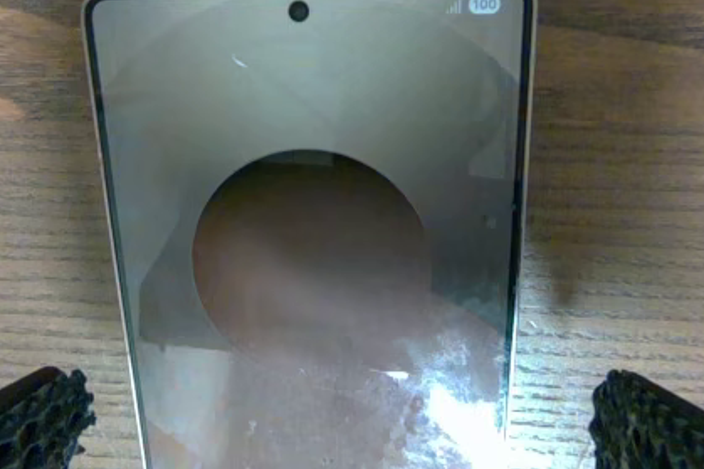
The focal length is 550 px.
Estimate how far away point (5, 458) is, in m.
0.08
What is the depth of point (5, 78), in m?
0.11
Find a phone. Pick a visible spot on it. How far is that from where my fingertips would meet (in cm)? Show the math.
Where the fingertips would meet: pixel (334, 402), depth ≈ 9.5 cm
Phone: pixel (311, 101), depth ≈ 10.3 cm
Forward = object depth - fingertip depth = 10.3 - 9.5 = 0.8 cm
Right of the fingertips ≈ -0.4 cm
Down from the fingertips ≈ -5.4 cm
Straight-line distance = sqrt(forward^2 + right^2 + down^2) = sqrt(0.8^2 + (-0.4)^2 + (-5.4)^2) = 5.5 cm
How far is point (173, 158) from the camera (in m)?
0.11
